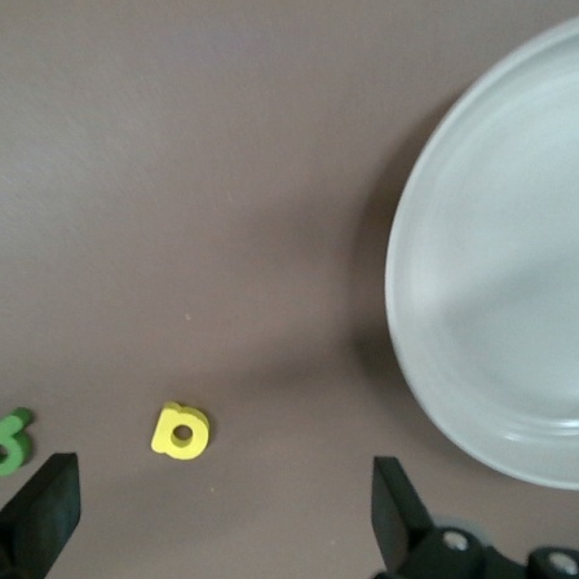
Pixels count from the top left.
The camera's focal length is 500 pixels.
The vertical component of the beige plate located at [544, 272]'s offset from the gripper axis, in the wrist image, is 59 millimetres up.
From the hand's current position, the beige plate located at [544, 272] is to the right.
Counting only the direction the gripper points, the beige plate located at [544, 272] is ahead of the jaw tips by 65 millimetres.
